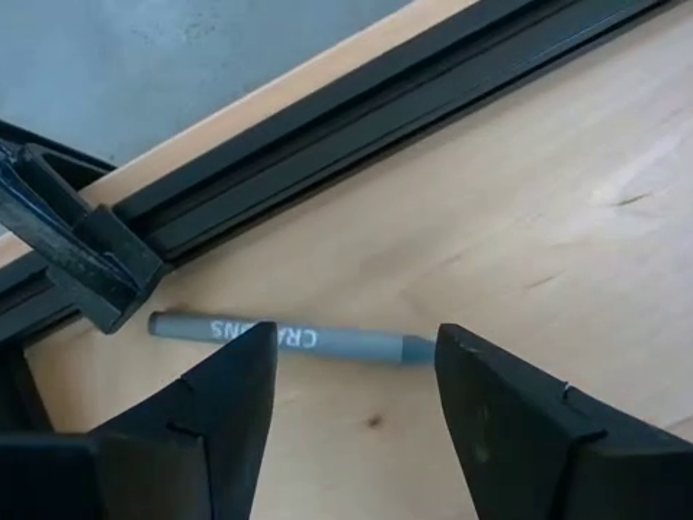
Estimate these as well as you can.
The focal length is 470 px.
[request] What is the distance between the camera and the spot at pixel x=299, y=296? Measure in cm.
[reply] 14.0 centimetres.
[request] What is the distance between the camera and the spot at pixel x=417, y=88? Measure in cm.
[reply] 12.1 centimetres.
[request] What is the distance between the camera and the spot at pixel x=65, y=176? Measure in cm.
[reply] 14.2 centimetres.
[request] What is the distance between the camera and the spot at pixel x=511, y=81? Measure in cm.
[reply] 13.1 centimetres.
[request] What is the distance between the camera and the spot at pixel x=100, y=97? Measure in cm.
[reply] 100.9 centimetres.
[request] What is the distance between the camera and the spot at pixel x=292, y=494? Measure in cm.
[reply] 13.7 centimetres.
